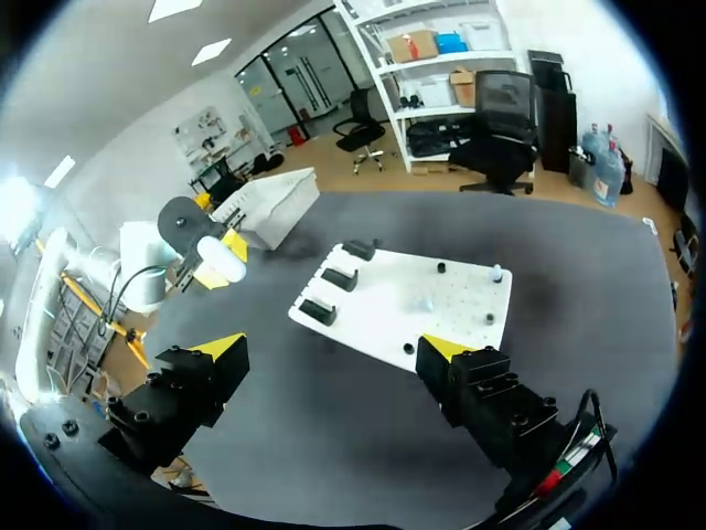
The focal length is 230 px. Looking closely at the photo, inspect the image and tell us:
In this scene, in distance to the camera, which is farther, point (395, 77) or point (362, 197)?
point (395, 77)

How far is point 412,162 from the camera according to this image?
197.5cm

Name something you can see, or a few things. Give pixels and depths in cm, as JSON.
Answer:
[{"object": "board", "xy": [397, 304], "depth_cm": 29.4}]

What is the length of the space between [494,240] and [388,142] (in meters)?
2.80

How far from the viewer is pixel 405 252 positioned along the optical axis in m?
0.36

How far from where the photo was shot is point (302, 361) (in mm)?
295

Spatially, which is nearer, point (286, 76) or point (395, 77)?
point (395, 77)

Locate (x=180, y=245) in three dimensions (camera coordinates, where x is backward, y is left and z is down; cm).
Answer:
(-25.4, 20.8, -1.5)

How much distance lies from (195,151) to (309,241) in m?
4.46

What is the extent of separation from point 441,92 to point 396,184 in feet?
2.98

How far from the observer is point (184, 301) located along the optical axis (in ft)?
1.77

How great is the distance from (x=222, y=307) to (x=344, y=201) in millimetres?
371

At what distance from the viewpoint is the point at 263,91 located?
12.189 ft

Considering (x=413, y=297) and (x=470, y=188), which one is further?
(x=470, y=188)

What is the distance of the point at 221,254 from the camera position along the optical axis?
0.601 ft

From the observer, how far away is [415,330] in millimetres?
257

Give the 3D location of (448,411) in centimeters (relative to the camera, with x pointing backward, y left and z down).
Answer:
(-6.9, -4.2, 6.0)

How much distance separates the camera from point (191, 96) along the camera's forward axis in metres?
3.01
